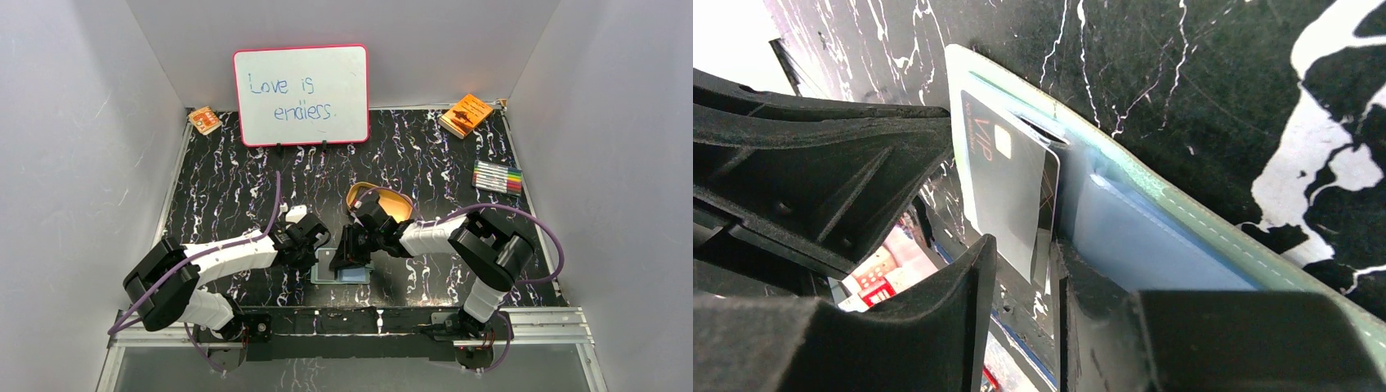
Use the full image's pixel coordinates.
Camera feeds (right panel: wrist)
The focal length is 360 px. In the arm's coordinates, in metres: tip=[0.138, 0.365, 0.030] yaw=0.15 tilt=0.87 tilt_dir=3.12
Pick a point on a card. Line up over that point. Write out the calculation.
Card: at (1007, 188)
Spot straight below the gripper: (1026, 238)
Error right in the picture: about -0.010 m
Error up in the picture: about 0.022 m
Picture right, in the arm's axes = (cos(yaw), sin(yaw)) = (cos(0.15), sin(0.15)) = (0.989, 0.149)
Picture up, in the arm's axes = (-sin(yaw), cos(yaw)) = (-0.149, 0.989)
Move = error right * picture right + error up * picture up = -0.010 * (0.989, 0.149) + 0.022 * (-0.149, 0.989) = (-0.013, 0.020) m
Goal = tip + move = (0.138, 0.365) + (-0.013, 0.020) = (0.125, 0.385) m
Distance to move = sqrt((-0.013)^2 + 0.020^2) = 0.024 m
Lined up before moving (within 0.02 m)? 0.024 >= 0.02, so no
